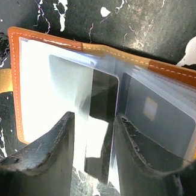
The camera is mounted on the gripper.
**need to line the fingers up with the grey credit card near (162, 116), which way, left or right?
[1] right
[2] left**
1

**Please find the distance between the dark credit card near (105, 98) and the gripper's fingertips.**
1.7 centimeters

